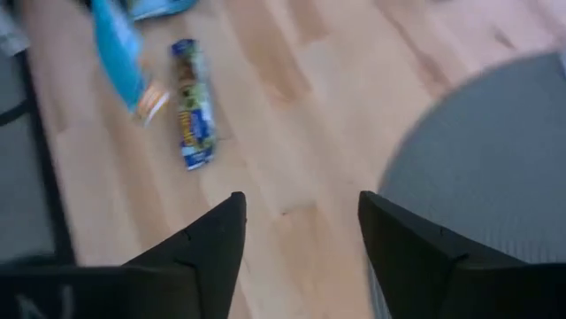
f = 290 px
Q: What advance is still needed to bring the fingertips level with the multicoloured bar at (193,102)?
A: Around 17.6 centimetres.
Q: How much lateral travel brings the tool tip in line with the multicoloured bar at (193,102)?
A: Left by 9.5 centimetres.
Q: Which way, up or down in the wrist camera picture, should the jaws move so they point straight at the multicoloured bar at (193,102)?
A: Up.
